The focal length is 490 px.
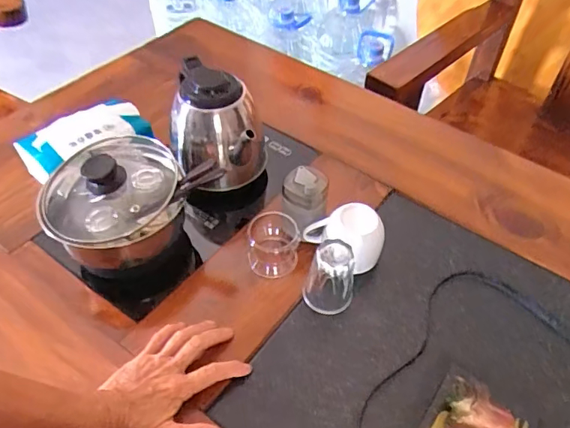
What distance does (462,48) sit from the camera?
1.199 metres

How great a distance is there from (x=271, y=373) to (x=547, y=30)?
1.460 meters

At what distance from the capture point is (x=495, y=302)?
1.939ft

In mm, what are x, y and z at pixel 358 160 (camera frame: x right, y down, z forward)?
(118, -86, 780)

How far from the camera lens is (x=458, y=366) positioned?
1.743 ft

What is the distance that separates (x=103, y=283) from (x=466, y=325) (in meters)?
0.443

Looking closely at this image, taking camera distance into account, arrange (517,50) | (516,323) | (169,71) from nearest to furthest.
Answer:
(516,323) < (169,71) < (517,50)

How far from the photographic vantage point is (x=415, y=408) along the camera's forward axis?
1.664ft

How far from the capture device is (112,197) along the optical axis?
1.880 ft

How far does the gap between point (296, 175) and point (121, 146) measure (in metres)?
0.225

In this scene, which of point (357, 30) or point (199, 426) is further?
point (357, 30)

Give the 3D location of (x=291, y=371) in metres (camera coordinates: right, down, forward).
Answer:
(0.007, 0.171, 0.534)

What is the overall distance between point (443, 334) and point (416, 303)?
0.048 metres

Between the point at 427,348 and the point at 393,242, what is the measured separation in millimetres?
152

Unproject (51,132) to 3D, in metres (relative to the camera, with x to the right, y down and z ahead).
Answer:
(-0.322, -0.112, 0.697)

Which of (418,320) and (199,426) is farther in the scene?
(418,320)

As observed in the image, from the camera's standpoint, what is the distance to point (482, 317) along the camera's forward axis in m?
0.577

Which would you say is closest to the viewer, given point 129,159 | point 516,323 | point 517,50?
point 516,323

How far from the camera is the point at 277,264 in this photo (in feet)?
1.986

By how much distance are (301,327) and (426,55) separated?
82.1 cm

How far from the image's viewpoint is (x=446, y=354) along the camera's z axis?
0.546m

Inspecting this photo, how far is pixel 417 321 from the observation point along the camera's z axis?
573 millimetres

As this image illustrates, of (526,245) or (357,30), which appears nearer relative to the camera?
(526,245)
